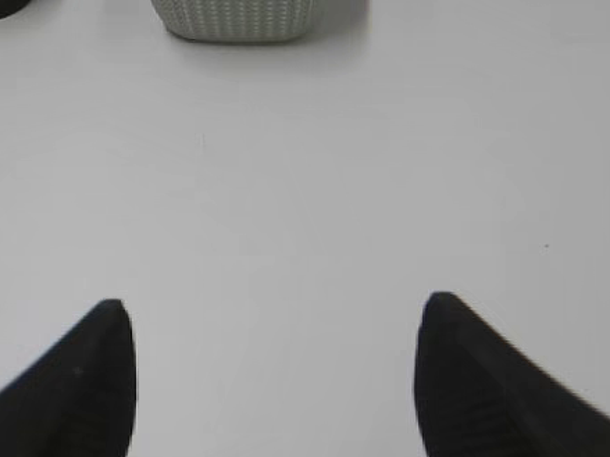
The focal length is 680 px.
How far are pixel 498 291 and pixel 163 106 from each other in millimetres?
252

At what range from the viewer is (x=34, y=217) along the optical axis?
410mm

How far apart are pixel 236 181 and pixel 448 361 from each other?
335mm

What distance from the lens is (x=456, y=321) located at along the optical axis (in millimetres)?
107

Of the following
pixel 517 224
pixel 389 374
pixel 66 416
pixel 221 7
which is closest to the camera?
pixel 66 416

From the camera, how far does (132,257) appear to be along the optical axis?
394mm

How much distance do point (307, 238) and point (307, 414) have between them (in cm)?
10.7

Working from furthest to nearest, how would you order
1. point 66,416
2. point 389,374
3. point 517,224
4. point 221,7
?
point 221,7 → point 517,224 → point 389,374 → point 66,416

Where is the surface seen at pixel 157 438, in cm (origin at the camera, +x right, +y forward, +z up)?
(-7.1, 33.3, -10.2)

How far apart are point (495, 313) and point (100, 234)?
0.231 m

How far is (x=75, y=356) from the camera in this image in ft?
0.313

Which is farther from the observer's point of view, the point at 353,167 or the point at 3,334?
the point at 353,167

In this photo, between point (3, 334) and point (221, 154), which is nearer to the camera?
point (3, 334)

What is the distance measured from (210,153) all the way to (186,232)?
65 millimetres

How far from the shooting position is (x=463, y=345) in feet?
0.326

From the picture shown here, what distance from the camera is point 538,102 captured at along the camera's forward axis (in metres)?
0.474

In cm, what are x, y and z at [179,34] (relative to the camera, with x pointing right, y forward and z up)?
(-9.3, 50.3, 14.5)

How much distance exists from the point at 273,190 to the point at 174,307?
0.322 feet

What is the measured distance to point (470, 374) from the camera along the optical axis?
0.313 ft

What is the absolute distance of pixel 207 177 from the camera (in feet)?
1.414

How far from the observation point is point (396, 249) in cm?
40.0

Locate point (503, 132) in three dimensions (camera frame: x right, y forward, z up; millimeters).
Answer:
(132, 456, 64)

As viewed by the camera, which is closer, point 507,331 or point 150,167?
point 507,331
